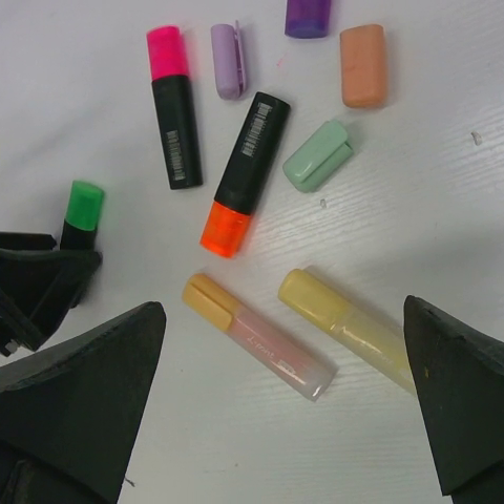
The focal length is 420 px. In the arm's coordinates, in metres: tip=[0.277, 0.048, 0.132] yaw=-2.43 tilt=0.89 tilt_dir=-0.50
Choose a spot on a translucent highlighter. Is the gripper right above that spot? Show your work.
Translucent highlighter: at (291, 362)
Going straight down, the gripper lands at: (362, 276)
Error right in the picture ~ -0.043 m
Error up in the picture ~ -0.055 m
Picture right, in the arm's axes = (cos(yaw), sin(yaw)) = (cos(-2.43), sin(-2.43)) = (-0.757, -0.653)
Picture up, in the arm's axes = (-sin(yaw), cos(yaw)) = (0.653, -0.757)
Move = error right * picture right + error up * picture up = -0.043 * (-0.757, -0.653) + (-0.055) * (0.653, -0.757) = (-0.003, 0.070) m
Goal = tip + move = (0.277, 0.048) + (-0.003, 0.070) = (0.274, 0.118) m
Length of the move = sqrt((-0.003)**2 + 0.070**2) = 0.070 m
Lined up (within 0.02 m)? 0.070 >= 0.02, so no
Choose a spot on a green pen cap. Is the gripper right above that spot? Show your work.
Green pen cap: at (86, 200)
Going straight down, the gripper lands at: (362, 276)
Error right in the picture ~ -0.208 m
Error up in the picture ~ 0.053 m
Picture right, in the arm's axes = (cos(yaw), sin(yaw)) = (cos(-2.43), sin(-2.43)) = (-0.757, -0.653)
Picture up, in the arm's axes = (-sin(yaw), cos(yaw)) = (0.653, -0.757)
Move = error right * picture right + error up * picture up = -0.208 * (-0.757, -0.653) + 0.053 * (0.653, -0.757) = (0.192, 0.096) m
Goal = tip + move = (0.277, 0.048) + (0.192, 0.096) = (0.469, 0.144) m
Length of the move = sqrt(0.192**2 + 0.096**2) = 0.215 m
Lined up (within 0.02 m)? 0.215 >= 0.02, so no
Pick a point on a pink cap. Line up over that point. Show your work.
Pink cap: at (167, 57)
Going straight down, the gripper lands at: (362, 276)
Error right in the picture ~ -0.122 m
Error up in the picture ~ 0.141 m
Picture right, in the arm's axes = (cos(yaw), sin(yaw)) = (cos(-2.43), sin(-2.43)) = (-0.757, -0.653)
Picture up, in the arm's axes = (-sin(yaw), cos(yaw)) = (0.653, -0.757)
Move = error right * picture right + error up * picture up = -0.122 * (-0.757, -0.653) + 0.141 * (0.653, -0.757) = (0.184, -0.027) m
Goal = tip + move = (0.277, 0.048) + (0.184, -0.027) = (0.461, 0.021) m
Length of the move = sqrt(0.184**2 + (-0.027)**2) = 0.186 m
Lined up to begin with (within 0.02 m)? 0.186 >= 0.02, so no
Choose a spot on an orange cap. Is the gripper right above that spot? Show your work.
Orange cap: at (226, 228)
Going straight down, the gripper lands at: (362, 276)
Error right in the picture ~ -0.085 m
Error up in the picture ~ 0.030 m
Picture right, in the arm's axes = (cos(yaw), sin(yaw)) = (cos(-2.43), sin(-2.43)) = (-0.757, -0.653)
Picture up, in the arm's axes = (-sin(yaw), cos(yaw)) = (0.653, -0.757)
Move = error right * picture right + error up * picture up = -0.085 * (-0.757, -0.653) + 0.030 * (0.653, -0.757) = (0.084, 0.033) m
Goal = tip + move = (0.277, 0.048) + (0.084, 0.033) = (0.361, 0.081) m
Length of the move = sqrt(0.084**2 + 0.033**2) = 0.090 m
Lined up (within 0.02 m)? 0.090 >= 0.02, so no
